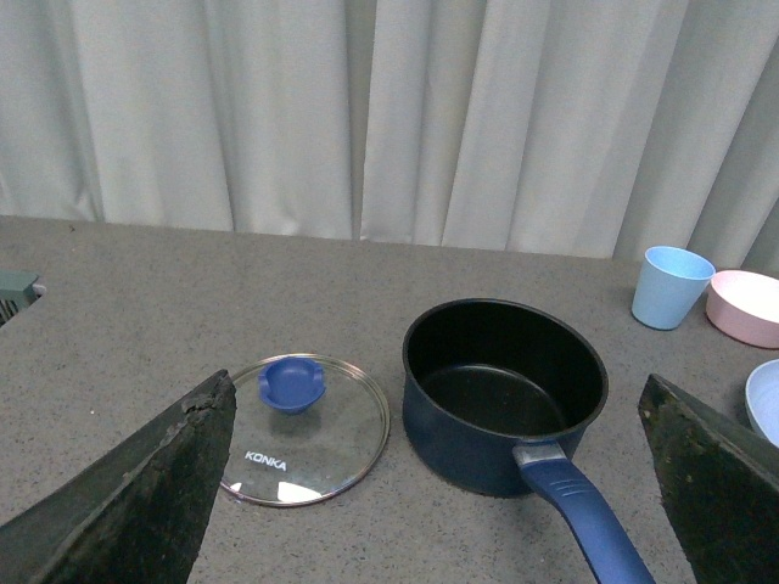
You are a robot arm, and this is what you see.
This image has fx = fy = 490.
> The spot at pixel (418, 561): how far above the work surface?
0.000 metres
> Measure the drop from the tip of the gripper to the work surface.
0.270 metres
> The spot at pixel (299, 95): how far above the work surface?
0.207 metres
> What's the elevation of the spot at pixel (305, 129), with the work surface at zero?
0.165 metres
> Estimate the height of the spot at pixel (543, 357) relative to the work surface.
0.045 metres
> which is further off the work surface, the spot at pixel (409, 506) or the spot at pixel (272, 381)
The spot at pixel (272, 381)
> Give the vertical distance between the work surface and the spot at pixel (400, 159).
0.135 metres
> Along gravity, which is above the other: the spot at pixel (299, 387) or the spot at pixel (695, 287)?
The spot at pixel (695, 287)
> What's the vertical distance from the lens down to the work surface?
0.341 metres
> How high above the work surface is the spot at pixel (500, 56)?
0.272 metres
